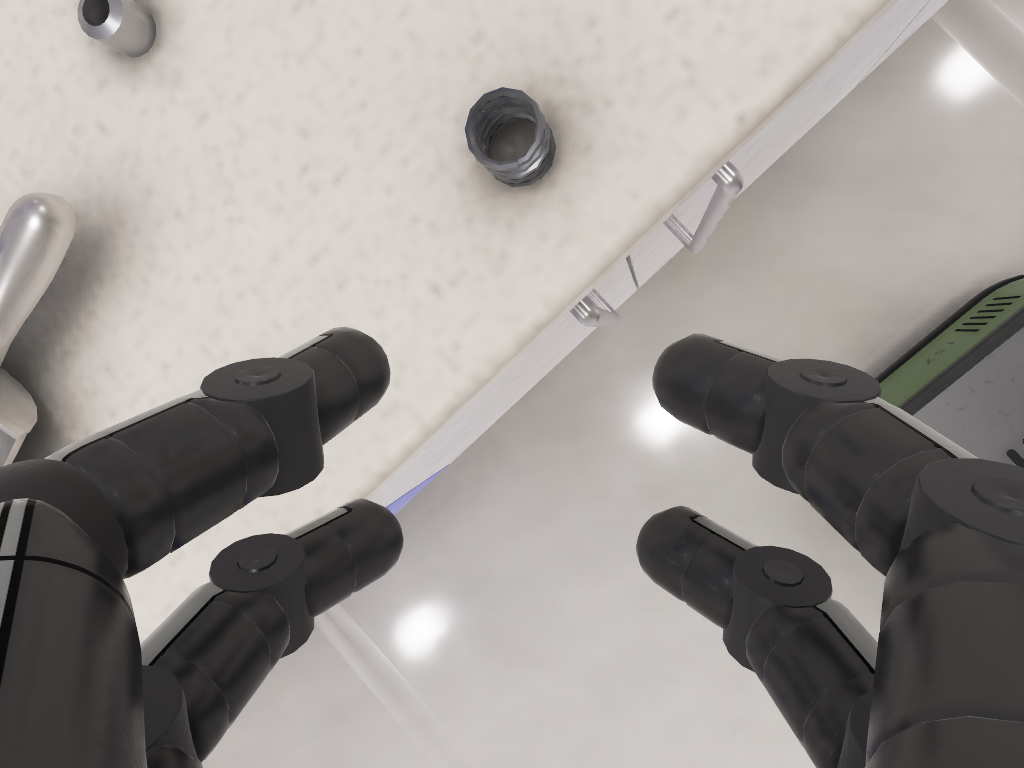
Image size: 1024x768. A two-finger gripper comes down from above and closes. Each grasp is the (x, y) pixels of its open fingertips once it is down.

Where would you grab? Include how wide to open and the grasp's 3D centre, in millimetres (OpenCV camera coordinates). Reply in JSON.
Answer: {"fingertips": [[463, 189], [571, 101]], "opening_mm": 49, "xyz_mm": [2, -84, 248]}

